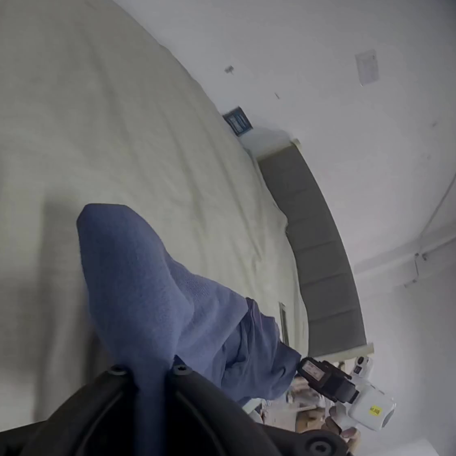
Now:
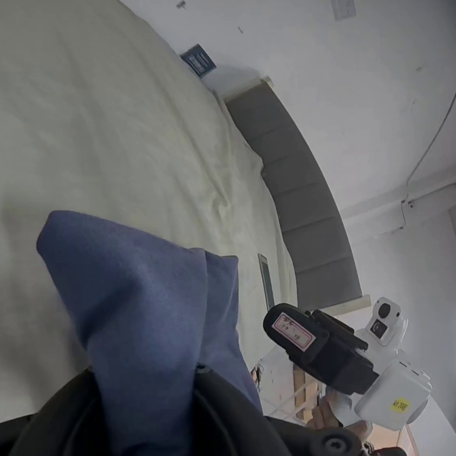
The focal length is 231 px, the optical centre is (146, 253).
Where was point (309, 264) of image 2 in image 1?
[320, 314]
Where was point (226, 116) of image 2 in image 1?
[258, 174]
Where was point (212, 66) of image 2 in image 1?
[249, 127]
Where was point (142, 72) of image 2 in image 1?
[208, 147]
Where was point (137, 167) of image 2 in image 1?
[214, 232]
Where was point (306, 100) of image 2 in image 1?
[329, 161]
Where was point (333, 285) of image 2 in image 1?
[341, 334]
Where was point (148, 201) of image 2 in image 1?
[220, 256]
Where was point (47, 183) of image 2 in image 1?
[179, 241]
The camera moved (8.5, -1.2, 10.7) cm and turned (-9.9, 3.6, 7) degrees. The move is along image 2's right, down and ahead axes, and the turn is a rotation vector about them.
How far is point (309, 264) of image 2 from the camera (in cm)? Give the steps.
Same point in image 1: (320, 314)
Lens distortion: too large to triangulate
Estimated depth ≈ 75.5 cm
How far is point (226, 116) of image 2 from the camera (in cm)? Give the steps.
Same point in image 1: (258, 174)
Lens distortion: too large to triangulate
Estimated depth ≈ 84.1 cm
